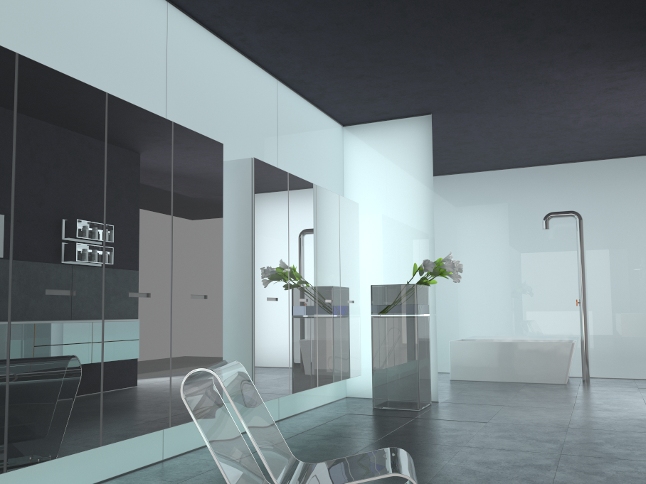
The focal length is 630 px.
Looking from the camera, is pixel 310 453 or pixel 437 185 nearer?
pixel 310 453

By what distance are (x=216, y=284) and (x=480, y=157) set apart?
279 inches

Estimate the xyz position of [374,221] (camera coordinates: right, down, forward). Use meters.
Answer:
(0.70, -0.28, 8.63)

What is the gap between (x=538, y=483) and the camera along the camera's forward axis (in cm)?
423

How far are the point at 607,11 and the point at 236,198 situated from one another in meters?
3.67

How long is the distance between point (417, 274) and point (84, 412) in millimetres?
5389

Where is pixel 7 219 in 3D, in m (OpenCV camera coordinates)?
(-1.65, -0.12, 3.26)

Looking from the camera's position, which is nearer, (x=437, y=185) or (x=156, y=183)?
(x=156, y=183)

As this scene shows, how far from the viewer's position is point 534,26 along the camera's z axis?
595 centimetres

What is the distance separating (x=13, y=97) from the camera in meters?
3.35

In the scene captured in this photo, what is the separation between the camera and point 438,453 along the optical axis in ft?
16.9

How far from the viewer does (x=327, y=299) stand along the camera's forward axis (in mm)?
7115

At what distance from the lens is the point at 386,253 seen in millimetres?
8518

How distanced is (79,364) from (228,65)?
3.55 metres

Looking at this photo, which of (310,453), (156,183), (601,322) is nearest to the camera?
(156,183)

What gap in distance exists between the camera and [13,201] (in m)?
3.31

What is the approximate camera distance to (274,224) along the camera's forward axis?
19.8 feet

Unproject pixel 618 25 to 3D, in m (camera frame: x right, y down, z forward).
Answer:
(2.73, -2.00, 5.95)

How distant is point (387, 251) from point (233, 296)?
331cm

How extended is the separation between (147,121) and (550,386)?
7.66 meters

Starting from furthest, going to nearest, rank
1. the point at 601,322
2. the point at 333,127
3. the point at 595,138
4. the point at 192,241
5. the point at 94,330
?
the point at 601,322 > the point at 595,138 > the point at 333,127 > the point at 192,241 > the point at 94,330

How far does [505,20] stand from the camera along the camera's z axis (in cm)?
581

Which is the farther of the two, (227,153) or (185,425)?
(227,153)
